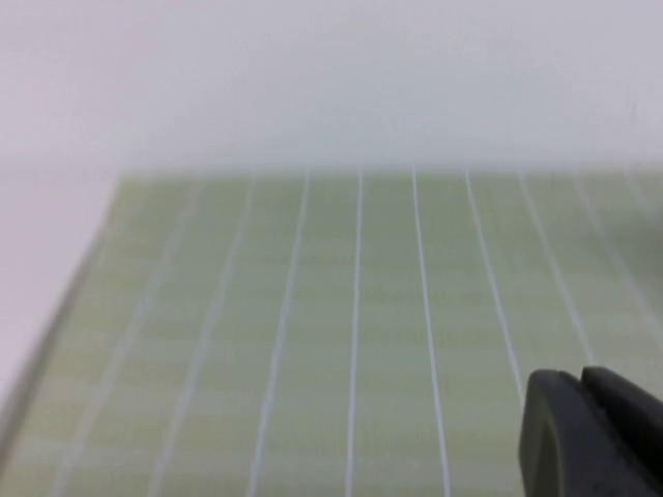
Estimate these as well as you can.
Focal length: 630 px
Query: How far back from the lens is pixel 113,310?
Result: approximately 16.3 inches
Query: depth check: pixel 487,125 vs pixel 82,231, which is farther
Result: pixel 487,125
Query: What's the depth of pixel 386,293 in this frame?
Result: approximately 17.3 inches
